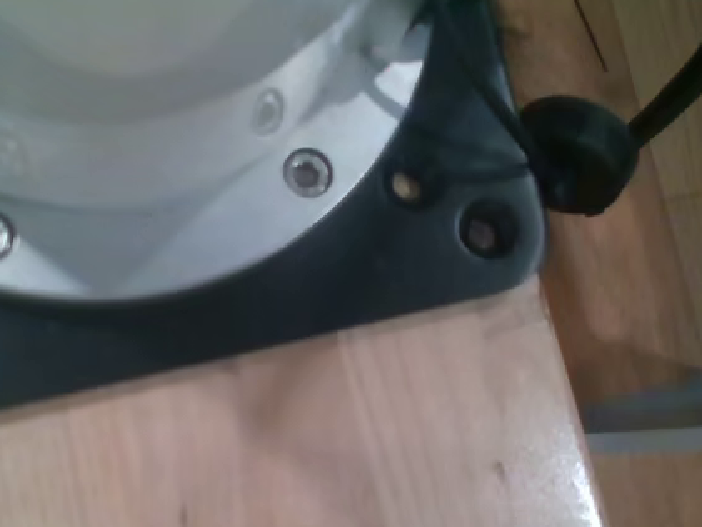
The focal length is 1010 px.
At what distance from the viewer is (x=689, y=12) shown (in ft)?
3.712

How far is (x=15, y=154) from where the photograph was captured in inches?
4.24

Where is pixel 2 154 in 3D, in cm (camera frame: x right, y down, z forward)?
(-3.7, -1.1, 10.8)

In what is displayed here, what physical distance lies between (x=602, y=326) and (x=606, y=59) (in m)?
0.289

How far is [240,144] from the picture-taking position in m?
0.117

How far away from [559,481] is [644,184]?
90.6cm

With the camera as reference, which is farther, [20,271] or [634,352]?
[634,352]

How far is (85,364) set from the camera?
0.538 ft

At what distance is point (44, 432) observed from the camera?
6.94 inches

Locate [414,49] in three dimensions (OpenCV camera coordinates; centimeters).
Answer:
(1.0, -3.3, 15.8)

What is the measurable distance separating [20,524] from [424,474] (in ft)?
0.239

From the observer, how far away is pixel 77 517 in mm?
175

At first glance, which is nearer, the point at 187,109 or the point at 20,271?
the point at 187,109

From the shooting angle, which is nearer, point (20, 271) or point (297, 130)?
point (297, 130)

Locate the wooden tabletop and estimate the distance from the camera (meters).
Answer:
(305,464), 0.186 meters

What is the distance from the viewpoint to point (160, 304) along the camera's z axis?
0.540 feet

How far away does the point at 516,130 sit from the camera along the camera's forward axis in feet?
0.622

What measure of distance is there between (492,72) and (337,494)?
0.285 ft
